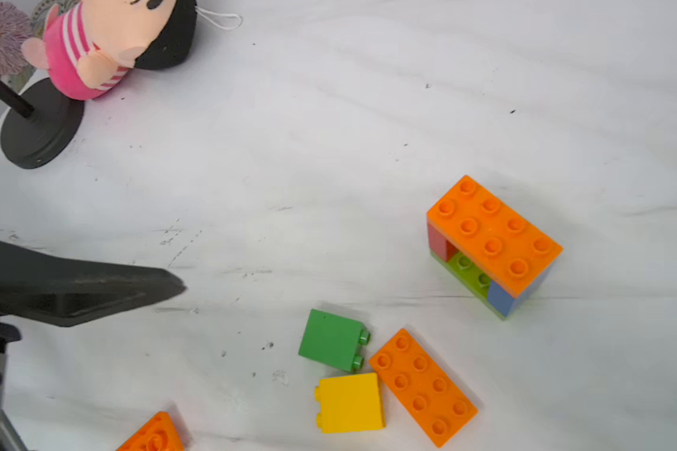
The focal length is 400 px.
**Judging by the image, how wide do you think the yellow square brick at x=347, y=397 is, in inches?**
1.5 inches

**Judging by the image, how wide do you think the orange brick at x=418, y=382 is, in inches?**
1.2 inches

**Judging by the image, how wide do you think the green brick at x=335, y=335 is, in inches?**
1.5 inches

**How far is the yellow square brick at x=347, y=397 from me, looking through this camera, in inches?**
9.8 inches

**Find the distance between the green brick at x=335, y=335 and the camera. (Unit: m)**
0.265 metres

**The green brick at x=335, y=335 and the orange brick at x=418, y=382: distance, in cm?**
5.9 centimetres

